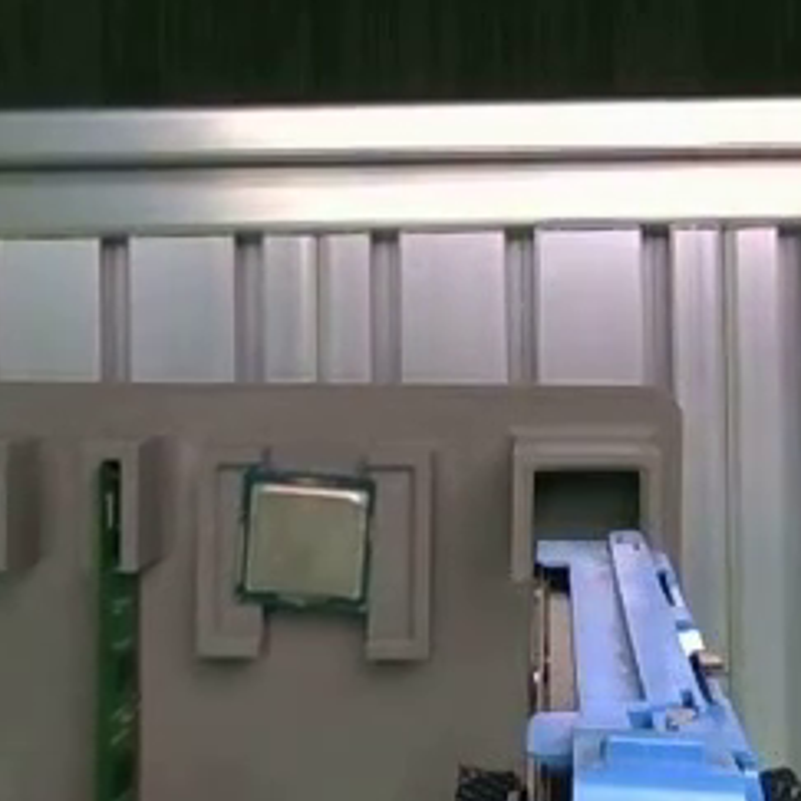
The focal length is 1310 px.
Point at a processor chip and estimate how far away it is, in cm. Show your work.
Pixel: (308, 522)
Edges: (302, 604), (311, 475)
Size in pixels = sqrt((311 - 302)**2 + (604 - 475)**2) = 129 px
Physical size ~ 3.5 cm
Depth = focal length * physical size / size in pixels = 1310 * 3.5 / 129 = 35.5 cm
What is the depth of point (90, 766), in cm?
36.9
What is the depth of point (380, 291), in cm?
37.9
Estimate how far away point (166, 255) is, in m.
0.379
